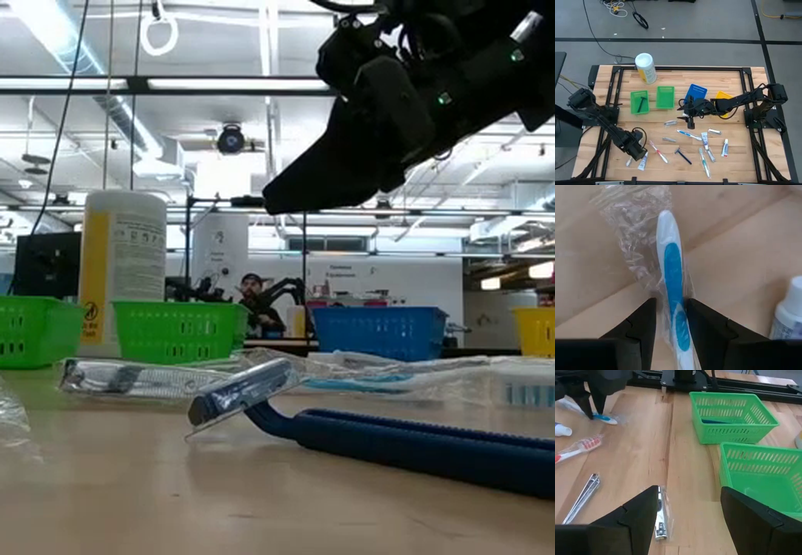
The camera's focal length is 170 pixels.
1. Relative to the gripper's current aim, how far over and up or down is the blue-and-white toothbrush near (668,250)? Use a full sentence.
The planar move that aligns the end effector with the blue-and-white toothbrush near (668,250) is 0 cm left and 4 cm up.
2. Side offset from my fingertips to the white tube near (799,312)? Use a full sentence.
Seen from the wrist camera, the white tube near (799,312) is offset from the fingertips by 7 cm right.
